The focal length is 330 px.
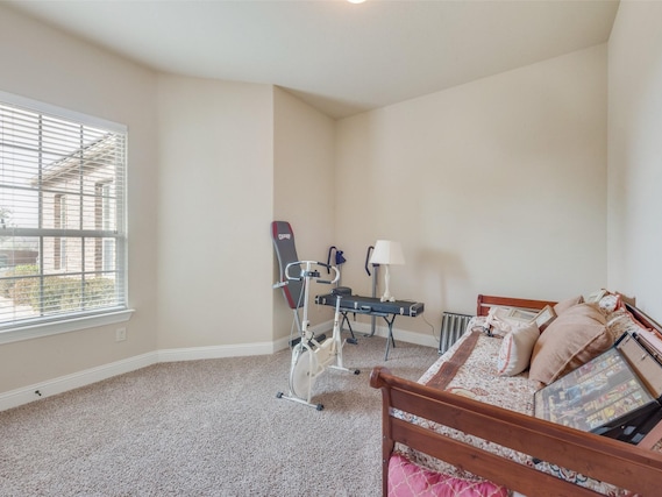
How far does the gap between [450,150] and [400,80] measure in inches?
35.5

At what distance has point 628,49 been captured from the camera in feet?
7.02

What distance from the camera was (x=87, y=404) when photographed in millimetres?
2550

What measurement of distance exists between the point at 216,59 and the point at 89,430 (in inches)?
121

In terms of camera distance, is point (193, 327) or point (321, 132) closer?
point (193, 327)

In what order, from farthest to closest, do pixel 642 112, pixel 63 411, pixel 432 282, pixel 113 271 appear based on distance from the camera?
pixel 432 282, pixel 113 271, pixel 63 411, pixel 642 112

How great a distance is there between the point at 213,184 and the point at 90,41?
4.77ft

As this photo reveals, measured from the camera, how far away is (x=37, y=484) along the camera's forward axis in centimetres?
179

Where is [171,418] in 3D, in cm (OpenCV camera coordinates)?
(-110, 118, 235)

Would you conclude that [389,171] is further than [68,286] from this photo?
Yes

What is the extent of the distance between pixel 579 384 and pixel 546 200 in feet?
7.07

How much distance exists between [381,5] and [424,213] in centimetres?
206

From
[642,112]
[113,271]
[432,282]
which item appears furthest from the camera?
[432,282]

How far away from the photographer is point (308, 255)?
159 inches

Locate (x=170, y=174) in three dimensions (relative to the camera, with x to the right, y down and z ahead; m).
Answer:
(-1.57, -0.73, 3.33)

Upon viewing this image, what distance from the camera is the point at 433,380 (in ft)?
5.85

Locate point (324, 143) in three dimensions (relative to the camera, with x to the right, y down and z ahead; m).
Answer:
(-0.08, -1.36, 4.30)

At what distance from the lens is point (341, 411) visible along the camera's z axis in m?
2.38

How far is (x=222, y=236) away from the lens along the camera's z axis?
346 centimetres

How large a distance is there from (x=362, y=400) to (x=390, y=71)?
3004 millimetres

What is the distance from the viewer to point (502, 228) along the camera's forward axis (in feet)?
10.7

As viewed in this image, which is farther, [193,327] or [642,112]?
[193,327]

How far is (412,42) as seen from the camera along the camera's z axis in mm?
2766
